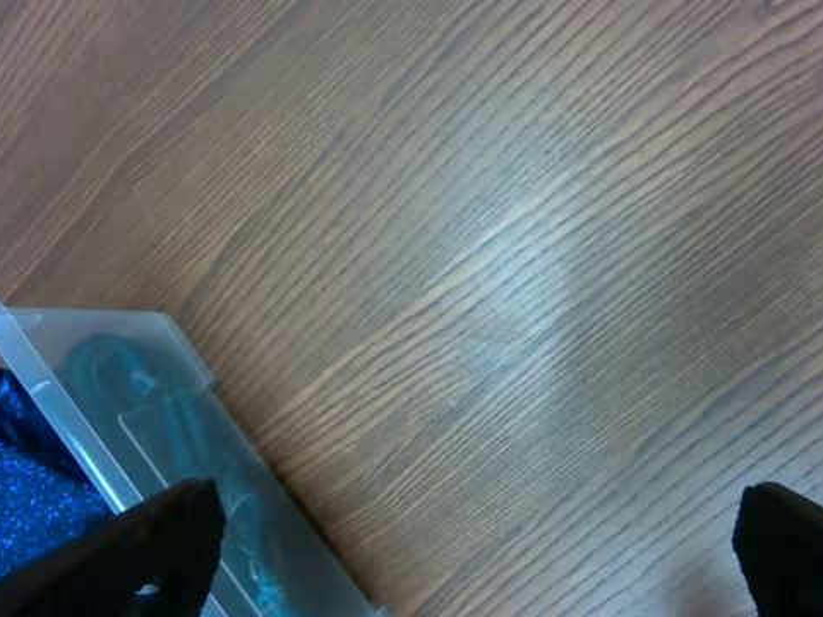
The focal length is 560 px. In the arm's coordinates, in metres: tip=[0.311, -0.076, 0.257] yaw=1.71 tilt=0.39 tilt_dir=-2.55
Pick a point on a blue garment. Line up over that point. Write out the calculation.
Blue garment: pixel (21, 504)
Where the gripper would land: (554, 327)
Offset right in the image ≈ -0.282 m
Offset up in the image ≈ -0.092 m
Image right, in the arm's axes = (cos(yaw), sin(yaw)) = (cos(1.71), sin(1.71)) = (-0.139, 0.990)
Image up, in the arm's axes = (-sin(yaw), cos(yaw)) = (-0.990, -0.139)
Move = offset right × image right + offset up × image up = -0.282 × (-0.139, 0.990) + (-0.092) × (-0.990, -0.139) = (0.130, -0.266) m
New position = tip + move = (0.311, -0.076) + (0.130, -0.266) = (0.441, -0.342) m
Length of the move = √(0.130² + (-0.266)²) = 0.296 m
Lined up already (within 0.02 m)? 0.296 ≥ 0.02, so no
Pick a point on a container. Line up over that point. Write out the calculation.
Container: pixel (108, 367)
Where the gripper would land: (554, 327)
Offset right in the image ≈ -0.265 m
Offset up in the image ≈ -0.022 m
Image right, in the arm's axes = (cos(yaw), sin(yaw)) = (cos(1.71), sin(1.71)) = (-0.139, 0.990)
Image up, in the arm's axes = (-sin(yaw), cos(yaw)) = (-0.990, -0.139)
Move = offset right × image right + offset up × image up = -0.265 × (-0.139, 0.990) + (-0.022) × (-0.990, -0.139) = (0.059, -0.259) m
New position = tip + move = (0.311, -0.076) + (0.059, -0.259) = (0.370, -0.335) m
Length of the move = √(0.059² + (-0.259)²) = 0.266 m
Lined up already (within 0.02 m)? 0.266 ≥ 0.02, so no
